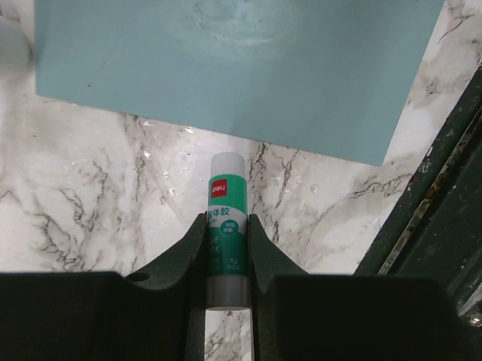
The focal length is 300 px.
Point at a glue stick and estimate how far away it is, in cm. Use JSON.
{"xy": [228, 281], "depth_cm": 11.7}
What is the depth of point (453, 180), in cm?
19.9
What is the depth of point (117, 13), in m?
0.16
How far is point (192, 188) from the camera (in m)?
0.20
